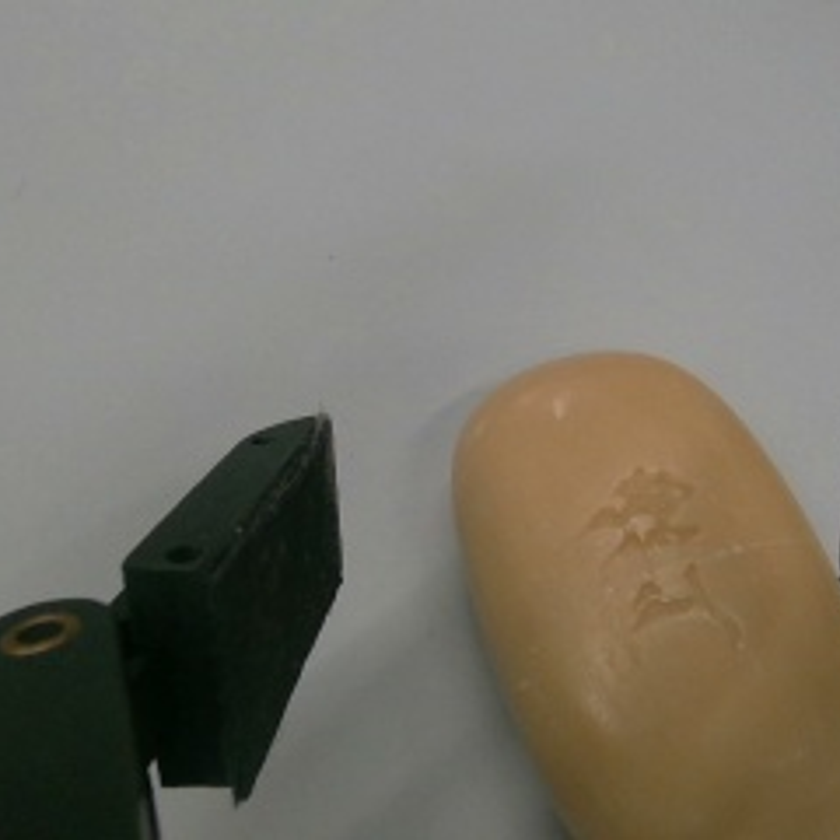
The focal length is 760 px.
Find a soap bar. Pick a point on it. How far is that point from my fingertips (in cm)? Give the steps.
Where the fingertips would meet: pixel (576, 470), depth ≈ 11.4 cm
Soap bar: pixel (670, 593), depth ≈ 11.4 cm
Ahead = object depth - fingertip depth = 11.4 - 11.4 = 0.0 cm
Right of the fingertips ≈ 1.4 cm
Down from the fingertips ≈ 1.9 cm
Total distance = √(ahead² + right² + down²) = √(0.0² + 1.4² + 1.9²) = 2.4 cm
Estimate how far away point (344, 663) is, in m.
0.132
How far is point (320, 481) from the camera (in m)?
0.092
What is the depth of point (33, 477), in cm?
14.7
